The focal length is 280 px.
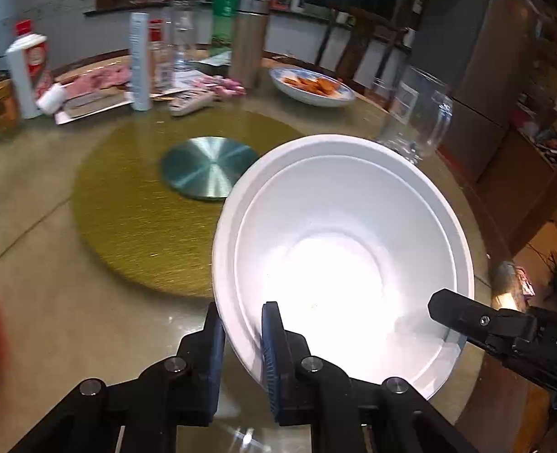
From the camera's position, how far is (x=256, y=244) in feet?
0.481

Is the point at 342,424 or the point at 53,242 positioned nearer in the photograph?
the point at 342,424

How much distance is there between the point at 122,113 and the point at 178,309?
36.9 cm

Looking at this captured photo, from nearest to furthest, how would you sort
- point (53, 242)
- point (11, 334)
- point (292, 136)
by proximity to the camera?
1. point (11, 334)
2. point (53, 242)
3. point (292, 136)

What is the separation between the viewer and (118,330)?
19.3cm

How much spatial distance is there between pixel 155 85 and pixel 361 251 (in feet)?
1.461

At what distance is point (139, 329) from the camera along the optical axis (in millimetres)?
200

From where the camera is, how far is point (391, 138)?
0.423m

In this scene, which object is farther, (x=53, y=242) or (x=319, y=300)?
(x=53, y=242)

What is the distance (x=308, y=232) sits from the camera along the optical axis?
0.175 m

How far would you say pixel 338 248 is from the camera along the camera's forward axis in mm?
179

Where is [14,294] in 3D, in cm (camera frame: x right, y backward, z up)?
(-25.2, -17.5, -6.5)

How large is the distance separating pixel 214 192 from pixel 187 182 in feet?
0.106

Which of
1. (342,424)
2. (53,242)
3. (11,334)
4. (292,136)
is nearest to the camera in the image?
(342,424)

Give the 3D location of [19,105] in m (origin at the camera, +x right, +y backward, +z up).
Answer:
(-0.442, -0.299, 0.225)

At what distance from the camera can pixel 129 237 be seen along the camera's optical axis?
23.1 cm

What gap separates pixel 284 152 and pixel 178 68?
0.543 meters

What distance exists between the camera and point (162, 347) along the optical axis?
196 mm

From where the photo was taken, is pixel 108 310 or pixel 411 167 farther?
pixel 108 310

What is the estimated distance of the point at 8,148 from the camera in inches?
11.68

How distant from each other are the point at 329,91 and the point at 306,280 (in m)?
0.508

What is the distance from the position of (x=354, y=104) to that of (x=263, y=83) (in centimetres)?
22.2

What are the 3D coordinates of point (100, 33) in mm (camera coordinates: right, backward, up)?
(-938, -1050, 1105)
